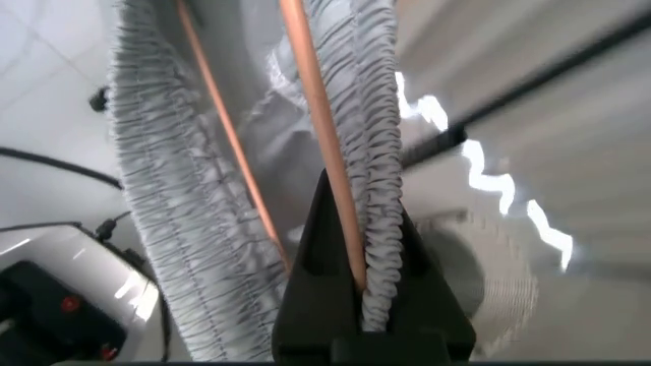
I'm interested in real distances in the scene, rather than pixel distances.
1. I'm wondering how far point [626, 61] is from point [465, 171].
Around 0.66 m.
2. Where along the depth axis is point [46, 46], counting from the camera?
Around 1.01 m.
3. What depth would a depth sensor at the camera report for point [411, 77]?
Around 1.24 m.
4. Estimate the distance between the camera and point [626, 61].
Around 0.79 m.
